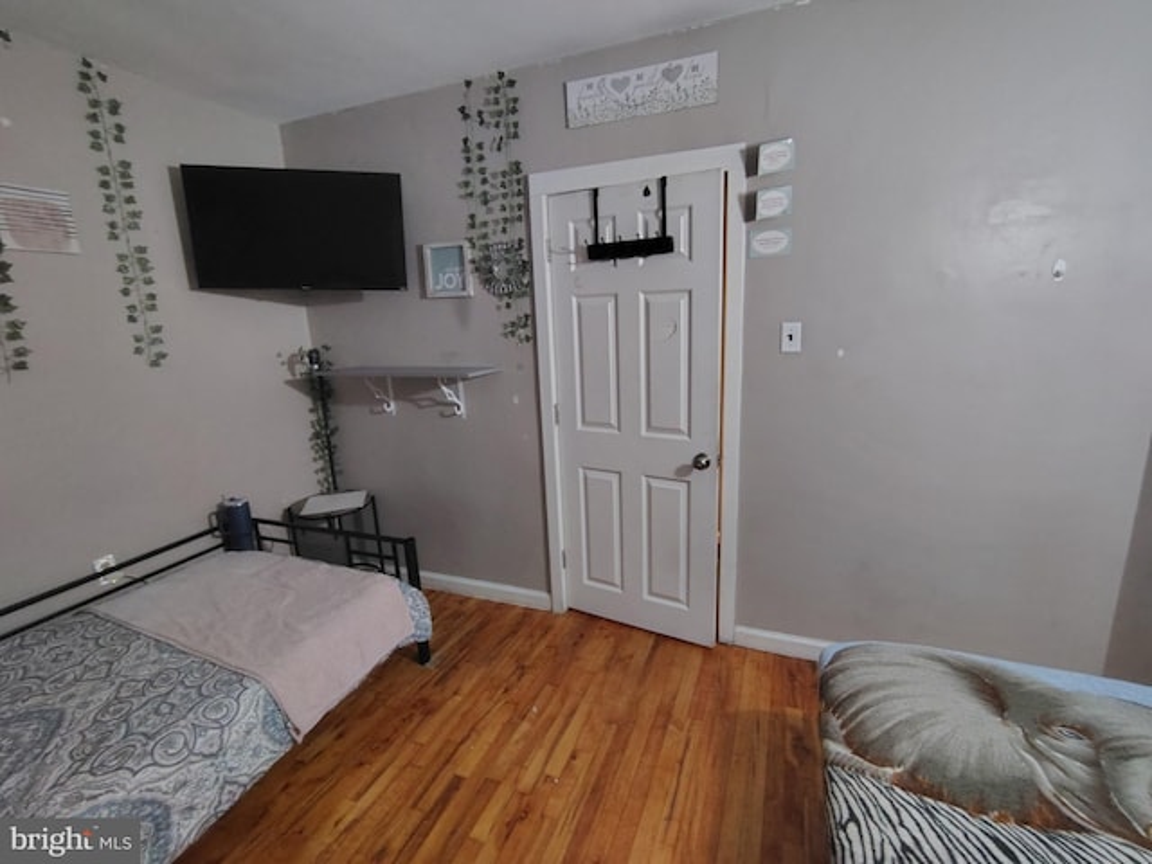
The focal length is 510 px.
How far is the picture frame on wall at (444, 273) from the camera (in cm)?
249.8
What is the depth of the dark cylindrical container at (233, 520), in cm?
250.4
